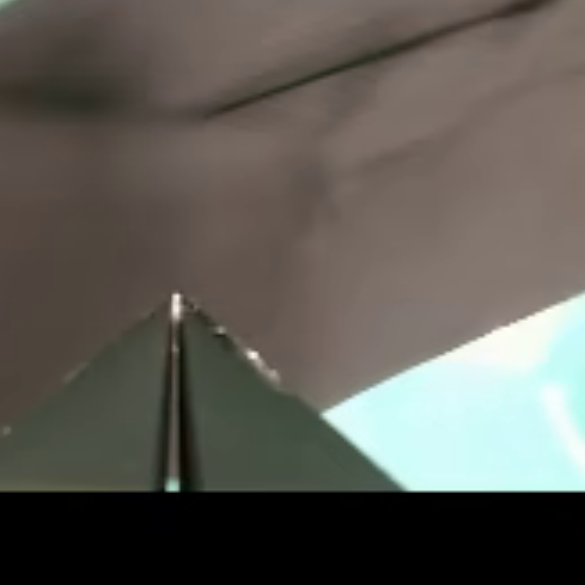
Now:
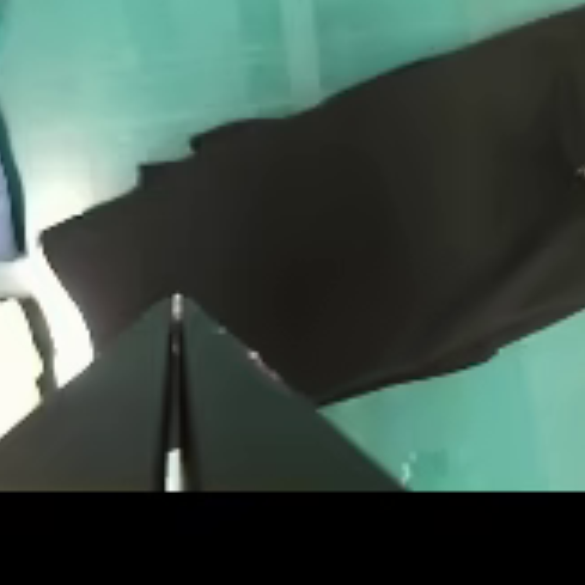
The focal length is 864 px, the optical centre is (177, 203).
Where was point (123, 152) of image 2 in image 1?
out of view
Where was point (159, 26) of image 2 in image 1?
out of view
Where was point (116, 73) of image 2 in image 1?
out of view
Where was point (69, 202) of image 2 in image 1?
out of view
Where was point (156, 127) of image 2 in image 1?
out of view
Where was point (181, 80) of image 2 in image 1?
out of view
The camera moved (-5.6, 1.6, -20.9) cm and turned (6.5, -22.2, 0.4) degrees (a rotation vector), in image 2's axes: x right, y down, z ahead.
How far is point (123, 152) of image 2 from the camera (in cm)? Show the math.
In image 1: out of view, so can't triangulate
Depth ≈ 45.9 cm
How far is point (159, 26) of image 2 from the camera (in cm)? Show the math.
In image 1: out of view, so can't triangulate
Depth ≈ 46.2 cm
